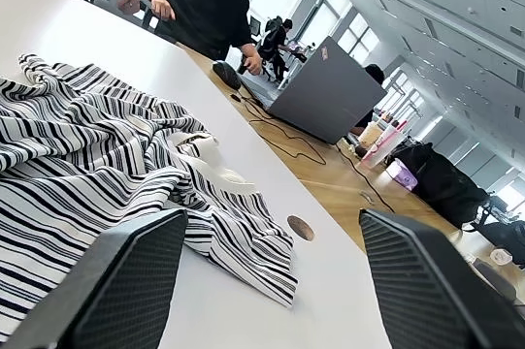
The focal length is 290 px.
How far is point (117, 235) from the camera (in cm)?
7.3
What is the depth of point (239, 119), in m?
0.58
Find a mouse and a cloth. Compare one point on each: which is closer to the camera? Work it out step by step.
Mouse: at (222, 69), depth ≈ 83.3 cm
Cloth: at (78, 154), depth ≈ 25.0 cm
Compare the depths: 25.0 < 83.3
Closer: cloth
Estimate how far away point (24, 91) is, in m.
0.26
